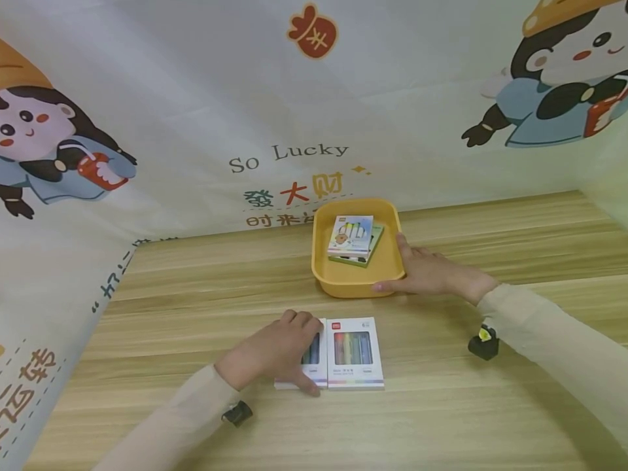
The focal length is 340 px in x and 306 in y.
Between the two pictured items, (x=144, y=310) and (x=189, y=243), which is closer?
(x=144, y=310)

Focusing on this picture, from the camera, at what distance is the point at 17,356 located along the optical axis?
0.500 metres

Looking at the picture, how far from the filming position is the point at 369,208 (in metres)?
0.712

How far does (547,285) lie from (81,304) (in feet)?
2.733

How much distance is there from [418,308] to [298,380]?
0.789 feet

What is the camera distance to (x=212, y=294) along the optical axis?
66.9 cm

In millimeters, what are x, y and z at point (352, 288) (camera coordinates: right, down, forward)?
(68, 103, 602)

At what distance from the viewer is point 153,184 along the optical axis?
63.6cm

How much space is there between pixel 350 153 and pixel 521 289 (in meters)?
0.341

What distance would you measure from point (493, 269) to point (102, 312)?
0.754m

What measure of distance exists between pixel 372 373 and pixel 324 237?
315 mm

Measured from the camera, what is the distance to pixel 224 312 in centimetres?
62.3

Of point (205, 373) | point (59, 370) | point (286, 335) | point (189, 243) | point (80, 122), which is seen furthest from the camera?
point (189, 243)

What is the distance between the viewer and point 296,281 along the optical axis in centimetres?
66.4

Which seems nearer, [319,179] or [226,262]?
[319,179]

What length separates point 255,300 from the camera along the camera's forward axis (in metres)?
0.637

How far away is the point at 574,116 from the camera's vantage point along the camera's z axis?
21.06 inches

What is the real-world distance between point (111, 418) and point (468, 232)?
28.07 inches

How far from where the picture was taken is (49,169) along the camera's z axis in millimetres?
537

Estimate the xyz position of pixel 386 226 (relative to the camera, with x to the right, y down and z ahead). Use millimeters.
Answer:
(149, -22, 709)

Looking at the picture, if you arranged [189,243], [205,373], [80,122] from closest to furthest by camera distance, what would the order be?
[205,373], [80,122], [189,243]

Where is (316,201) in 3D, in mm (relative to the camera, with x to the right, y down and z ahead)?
(5, -79, 708)

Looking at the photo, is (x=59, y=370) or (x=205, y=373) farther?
(x=59, y=370)
